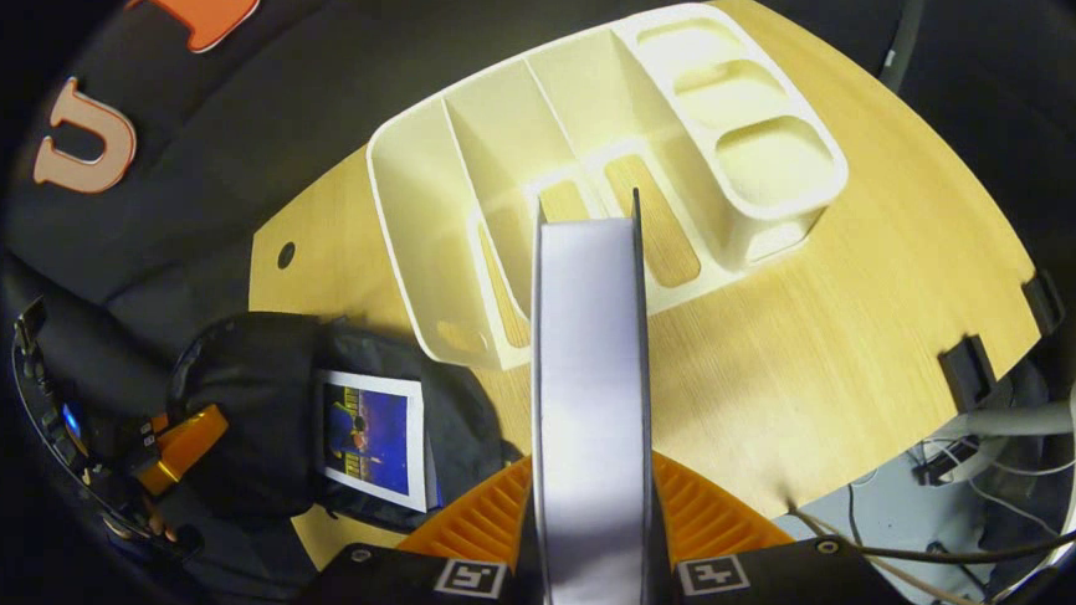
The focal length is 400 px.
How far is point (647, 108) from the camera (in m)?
0.322
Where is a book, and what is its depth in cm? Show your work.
Pixel: (590, 400)
Edge pixels: (533, 432), (649, 432)
Size in pixels = 649 − 533 = 116 px
Physical size ≈ 3.1 cm
Depth = focal length × physical size ÷ size in pixels = 400 × 3.1 ÷ 116 = 10.7 cm
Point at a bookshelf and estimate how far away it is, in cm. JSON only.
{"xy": [580, 153], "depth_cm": 42.5}
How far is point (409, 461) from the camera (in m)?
0.356
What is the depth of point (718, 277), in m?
0.359
